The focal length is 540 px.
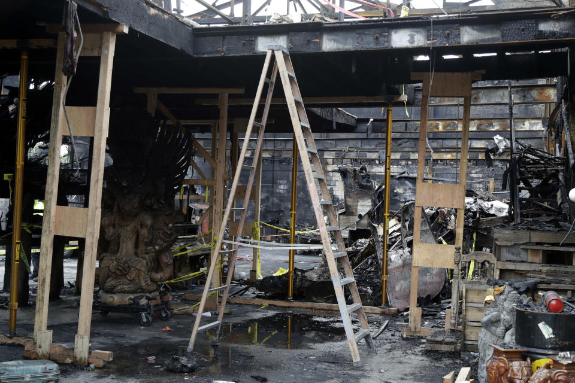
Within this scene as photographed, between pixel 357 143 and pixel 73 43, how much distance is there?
63.7 feet

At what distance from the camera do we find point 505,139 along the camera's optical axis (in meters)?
19.4

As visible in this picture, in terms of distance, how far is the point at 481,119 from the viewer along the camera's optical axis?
64.0ft

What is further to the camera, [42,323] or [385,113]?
[385,113]

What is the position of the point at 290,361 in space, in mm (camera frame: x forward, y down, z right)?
(6434, 2039, 39)

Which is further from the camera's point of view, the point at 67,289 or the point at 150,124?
the point at 67,289

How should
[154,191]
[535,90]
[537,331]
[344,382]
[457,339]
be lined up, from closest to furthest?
1. [537,331]
2. [344,382]
3. [457,339]
4. [154,191]
5. [535,90]

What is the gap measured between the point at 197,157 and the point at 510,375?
70.2ft

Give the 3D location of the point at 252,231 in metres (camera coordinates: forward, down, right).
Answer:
(12.33, 0.93, -0.80)

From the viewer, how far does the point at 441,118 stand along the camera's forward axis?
19.9m

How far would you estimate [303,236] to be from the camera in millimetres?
23312

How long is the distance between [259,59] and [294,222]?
11.9ft

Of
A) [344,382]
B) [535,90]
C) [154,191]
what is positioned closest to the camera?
[344,382]

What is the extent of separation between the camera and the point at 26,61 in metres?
6.75

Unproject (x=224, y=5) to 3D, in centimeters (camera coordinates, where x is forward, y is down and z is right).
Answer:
(1388, -480, -162)

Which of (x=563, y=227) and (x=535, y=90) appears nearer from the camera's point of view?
(x=563, y=227)

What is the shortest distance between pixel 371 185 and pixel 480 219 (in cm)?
520

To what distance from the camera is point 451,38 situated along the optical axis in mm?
6809

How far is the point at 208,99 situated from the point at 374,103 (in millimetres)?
3041

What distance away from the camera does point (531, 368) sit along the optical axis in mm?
4617

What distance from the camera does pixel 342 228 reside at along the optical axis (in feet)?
55.4

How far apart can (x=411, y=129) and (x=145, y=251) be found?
1405cm

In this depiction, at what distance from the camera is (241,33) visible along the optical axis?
301 inches
